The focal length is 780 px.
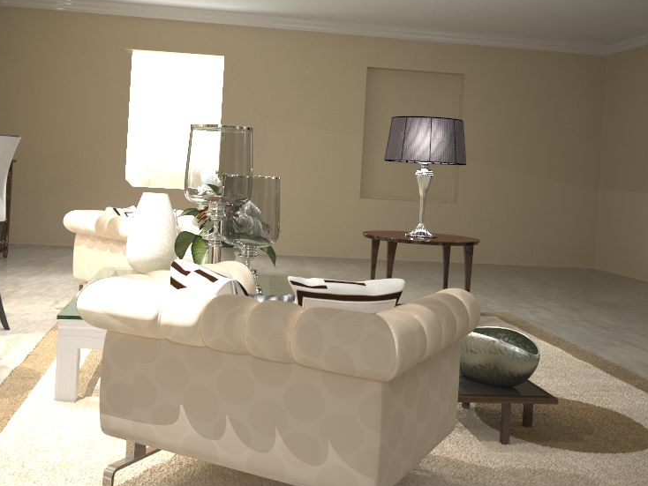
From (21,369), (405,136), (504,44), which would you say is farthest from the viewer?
(504,44)

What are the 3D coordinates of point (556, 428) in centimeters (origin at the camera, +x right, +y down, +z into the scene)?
(79, 63, 277)

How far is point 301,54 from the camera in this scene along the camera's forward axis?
25.2ft

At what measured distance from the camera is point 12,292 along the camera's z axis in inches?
189

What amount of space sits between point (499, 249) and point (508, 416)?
580cm

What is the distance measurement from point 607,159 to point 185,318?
725cm

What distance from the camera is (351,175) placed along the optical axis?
789 cm

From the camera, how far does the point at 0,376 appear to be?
9.82ft

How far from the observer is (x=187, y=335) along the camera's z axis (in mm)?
1798

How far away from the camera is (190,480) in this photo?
2.11 metres

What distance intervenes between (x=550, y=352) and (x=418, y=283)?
2393 mm

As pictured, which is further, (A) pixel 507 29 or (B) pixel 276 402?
(A) pixel 507 29

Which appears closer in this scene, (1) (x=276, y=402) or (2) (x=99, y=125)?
(1) (x=276, y=402)

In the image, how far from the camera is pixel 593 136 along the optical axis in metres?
8.26

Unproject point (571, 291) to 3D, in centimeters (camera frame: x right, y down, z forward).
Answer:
(200, 38, 645)

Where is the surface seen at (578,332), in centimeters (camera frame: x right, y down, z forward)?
(148, 51, 468)

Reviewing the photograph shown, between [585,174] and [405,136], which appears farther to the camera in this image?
[585,174]

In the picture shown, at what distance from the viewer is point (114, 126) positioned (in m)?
7.46

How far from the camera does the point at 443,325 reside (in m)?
1.86

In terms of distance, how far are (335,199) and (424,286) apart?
76.9 inches

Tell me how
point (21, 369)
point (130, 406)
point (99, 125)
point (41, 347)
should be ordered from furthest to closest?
point (99, 125)
point (41, 347)
point (21, 369)
point (130, 406)

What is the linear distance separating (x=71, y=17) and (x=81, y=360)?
198 inches

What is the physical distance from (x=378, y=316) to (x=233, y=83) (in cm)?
628
